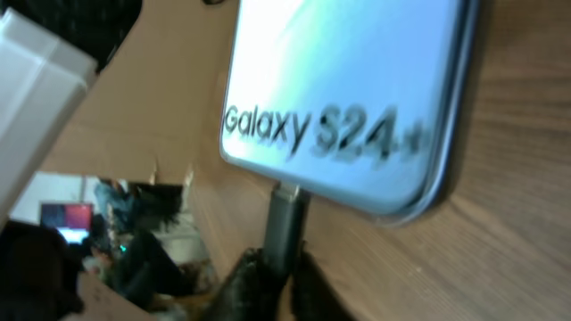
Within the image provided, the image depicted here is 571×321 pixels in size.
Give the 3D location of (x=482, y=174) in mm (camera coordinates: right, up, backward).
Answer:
(175, -13, -253)

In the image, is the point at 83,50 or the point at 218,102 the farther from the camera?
the point at 218,102

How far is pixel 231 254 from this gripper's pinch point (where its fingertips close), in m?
0.553

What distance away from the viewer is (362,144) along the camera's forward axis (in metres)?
0.053

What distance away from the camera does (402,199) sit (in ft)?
0.150

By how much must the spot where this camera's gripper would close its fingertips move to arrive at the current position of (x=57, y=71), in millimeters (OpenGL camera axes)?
(-136, 88, -79)

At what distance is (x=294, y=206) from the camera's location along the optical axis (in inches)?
2.96

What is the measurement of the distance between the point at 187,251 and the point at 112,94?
8.469 ft

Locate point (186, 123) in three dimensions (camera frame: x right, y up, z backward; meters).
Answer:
(-0.272, 0.100, -0.812)

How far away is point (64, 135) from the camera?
2.159 feet

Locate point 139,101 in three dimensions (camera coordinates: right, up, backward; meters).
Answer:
(-0.356, 0.144, -0.716)

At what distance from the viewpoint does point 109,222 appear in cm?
222.5

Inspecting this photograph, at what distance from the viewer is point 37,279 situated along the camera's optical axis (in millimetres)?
233

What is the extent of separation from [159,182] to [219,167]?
9.53 inches

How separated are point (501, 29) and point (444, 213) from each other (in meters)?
0.172

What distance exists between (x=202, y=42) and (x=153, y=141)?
29.3 centimetres

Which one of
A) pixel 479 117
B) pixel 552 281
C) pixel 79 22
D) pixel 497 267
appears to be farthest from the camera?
pixel 479 117

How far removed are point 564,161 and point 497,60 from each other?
0.331 feet

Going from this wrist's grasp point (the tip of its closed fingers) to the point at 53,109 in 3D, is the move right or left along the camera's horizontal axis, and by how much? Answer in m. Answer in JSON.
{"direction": "left", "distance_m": 0.147}

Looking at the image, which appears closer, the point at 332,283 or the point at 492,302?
the point at 492,302

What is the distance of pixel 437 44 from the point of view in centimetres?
4.4

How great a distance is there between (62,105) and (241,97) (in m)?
0.162

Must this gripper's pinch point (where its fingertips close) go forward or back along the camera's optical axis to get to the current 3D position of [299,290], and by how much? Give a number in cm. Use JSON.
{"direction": "back", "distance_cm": 2.8}

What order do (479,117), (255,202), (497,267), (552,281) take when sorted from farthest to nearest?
(255,202) → (479,117) → (497,267) → (552,281)

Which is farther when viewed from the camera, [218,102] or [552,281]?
[218,102]

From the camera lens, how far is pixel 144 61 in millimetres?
687

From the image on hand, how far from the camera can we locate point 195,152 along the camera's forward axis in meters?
0.864
